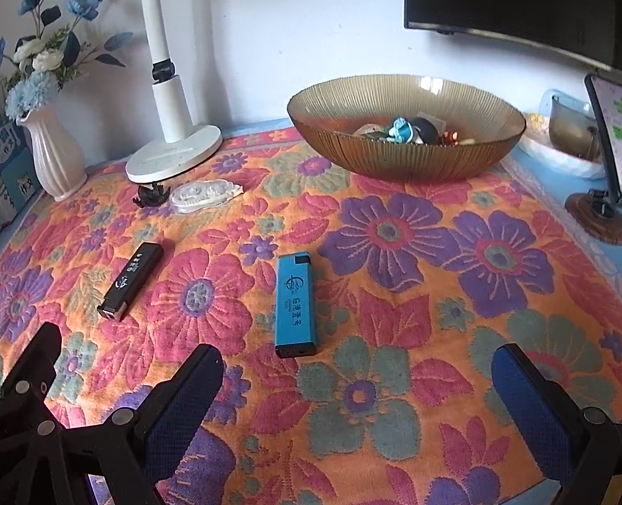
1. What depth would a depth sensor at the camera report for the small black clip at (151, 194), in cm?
Close to 33.9 centimetres.
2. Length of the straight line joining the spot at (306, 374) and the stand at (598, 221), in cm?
Close to 33.1 centimetres.
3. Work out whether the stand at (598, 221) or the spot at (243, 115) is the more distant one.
The spot at (243, 115) is deeper.
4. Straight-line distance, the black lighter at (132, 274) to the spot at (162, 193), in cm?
approx 12.6 centimetres
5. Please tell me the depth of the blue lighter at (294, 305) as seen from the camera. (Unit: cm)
Close to 20.3 centimetres.
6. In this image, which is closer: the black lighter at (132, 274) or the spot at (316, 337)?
Pretty sure it's the spot at (316, 337).
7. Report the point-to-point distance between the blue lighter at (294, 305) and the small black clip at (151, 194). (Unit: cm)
About 24.5 centimetres.
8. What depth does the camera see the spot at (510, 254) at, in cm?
Close to 22.4 centimetres.
